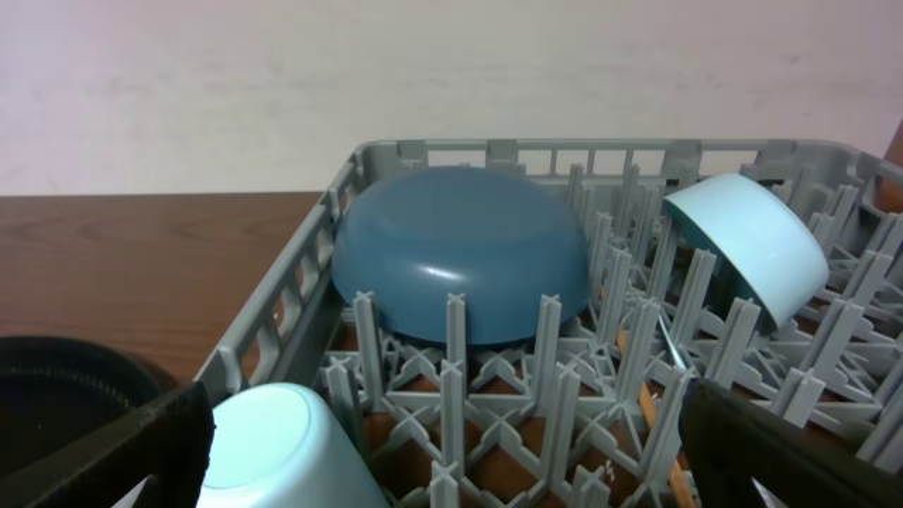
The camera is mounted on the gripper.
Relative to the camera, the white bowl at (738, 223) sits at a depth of 0.288 m.
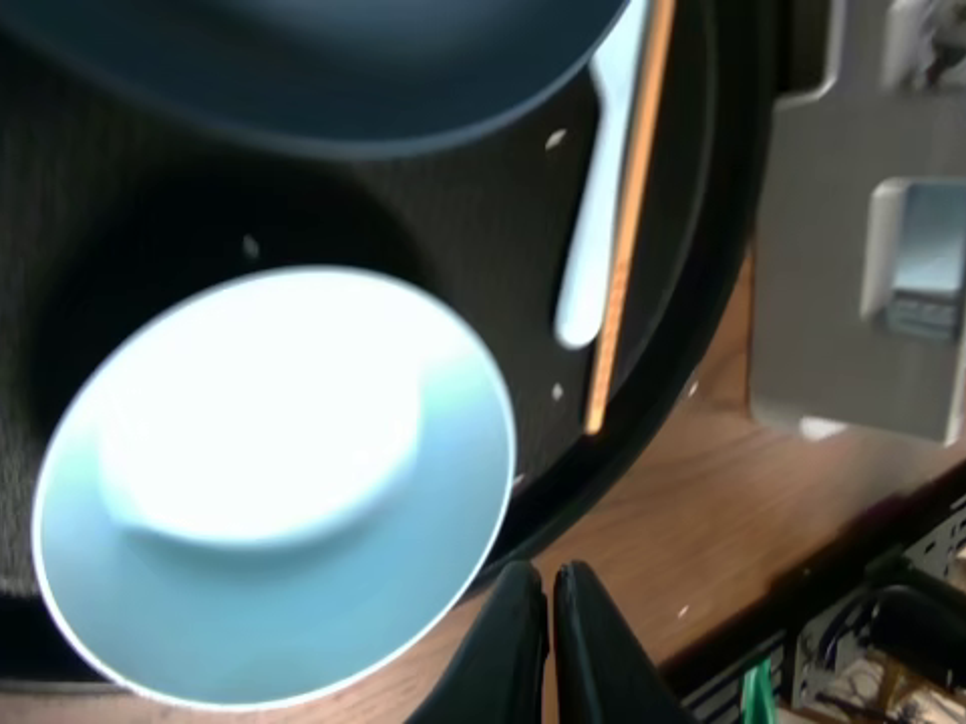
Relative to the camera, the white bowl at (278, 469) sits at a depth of 0.207 m.
